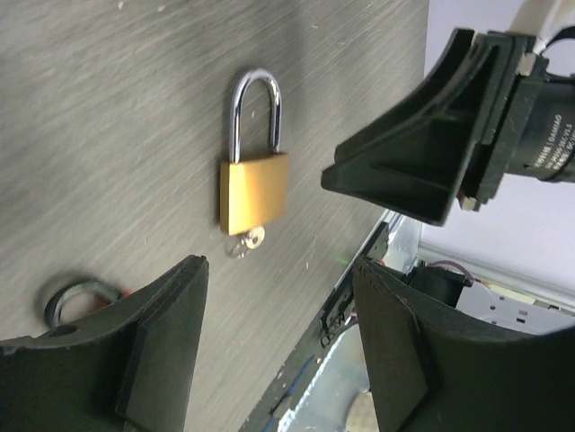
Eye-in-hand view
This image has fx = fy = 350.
Query: How far apart are the jaw tips and the lock at <252, 184>?
(a) 40 mm
(b) 110 mm
(c) 66 mm
(d) 24 mm
Result: (b)
Query: The shackle at <258, 74> within 200 mm of the fingers' ends?
(a) No
(b) Yes
Result: (b)
